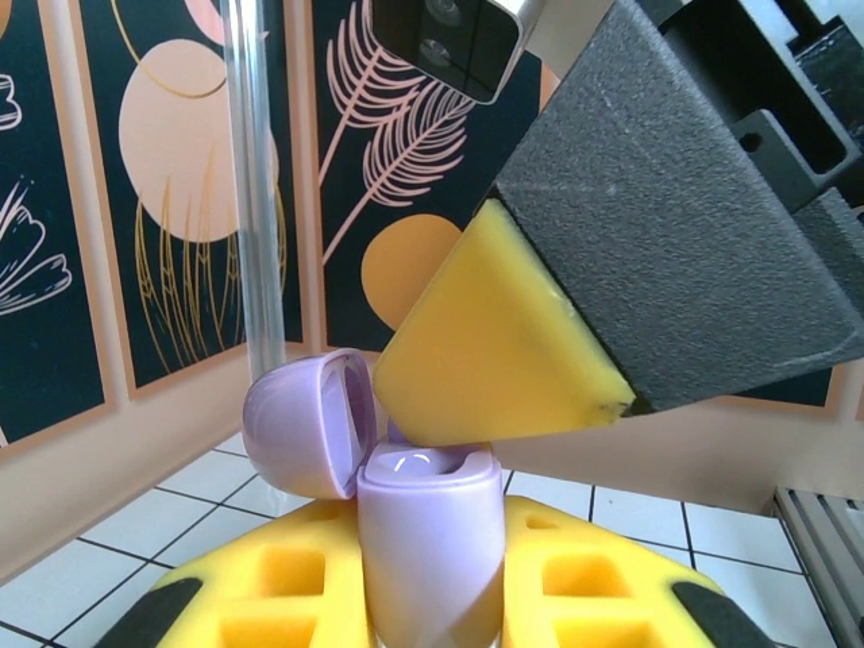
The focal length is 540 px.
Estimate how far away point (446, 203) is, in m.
0.712
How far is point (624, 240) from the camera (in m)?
0.068
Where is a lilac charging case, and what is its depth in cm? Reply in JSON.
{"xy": [311, 431], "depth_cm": 7.0}
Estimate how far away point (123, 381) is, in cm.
62.5
